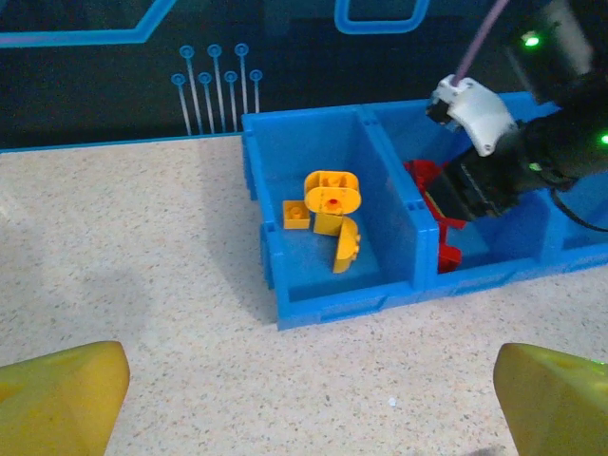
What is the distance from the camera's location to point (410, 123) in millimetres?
496

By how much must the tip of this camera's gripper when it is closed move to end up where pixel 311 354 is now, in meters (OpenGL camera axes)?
(0.006, -0.099, -0.292)

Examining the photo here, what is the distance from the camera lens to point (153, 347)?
379mm

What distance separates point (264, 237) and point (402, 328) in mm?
188

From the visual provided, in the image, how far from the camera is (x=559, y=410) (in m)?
0.070

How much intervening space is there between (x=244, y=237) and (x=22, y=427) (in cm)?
40.9

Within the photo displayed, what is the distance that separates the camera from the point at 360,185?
18.87 inches

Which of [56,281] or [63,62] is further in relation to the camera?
[63,62]

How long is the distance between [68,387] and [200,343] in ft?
1.084

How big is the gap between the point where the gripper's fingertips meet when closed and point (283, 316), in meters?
0.261

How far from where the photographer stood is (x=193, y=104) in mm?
560

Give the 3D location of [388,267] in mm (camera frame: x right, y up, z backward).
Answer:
(98, -46, -430)

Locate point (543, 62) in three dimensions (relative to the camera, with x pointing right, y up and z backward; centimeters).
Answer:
(16.5, 11.4, -25.2)

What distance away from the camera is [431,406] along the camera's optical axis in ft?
1.188

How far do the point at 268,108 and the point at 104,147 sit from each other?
25.5 cm

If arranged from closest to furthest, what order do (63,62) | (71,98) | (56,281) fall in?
1. (56,281)
2. (63,62)
3. (71,98)

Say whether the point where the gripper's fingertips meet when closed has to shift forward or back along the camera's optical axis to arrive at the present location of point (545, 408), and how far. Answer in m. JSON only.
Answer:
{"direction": "back", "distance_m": 0.019}

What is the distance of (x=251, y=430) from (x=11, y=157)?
1.666 ft

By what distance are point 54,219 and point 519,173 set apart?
1.724 ft

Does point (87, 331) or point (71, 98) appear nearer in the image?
point (87, 331)

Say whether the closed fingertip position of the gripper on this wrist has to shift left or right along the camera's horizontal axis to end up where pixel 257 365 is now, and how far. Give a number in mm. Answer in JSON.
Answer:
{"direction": "left", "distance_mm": 48}

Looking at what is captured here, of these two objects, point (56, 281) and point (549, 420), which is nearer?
point (549, 420)

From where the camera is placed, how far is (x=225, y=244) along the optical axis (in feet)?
1.514

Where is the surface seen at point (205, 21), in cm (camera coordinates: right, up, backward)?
(-12.7, 26.6, -47.3)

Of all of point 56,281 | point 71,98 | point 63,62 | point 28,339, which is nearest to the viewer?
point 28,339

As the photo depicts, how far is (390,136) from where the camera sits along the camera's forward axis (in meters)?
0.505

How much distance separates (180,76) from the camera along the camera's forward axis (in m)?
0.522
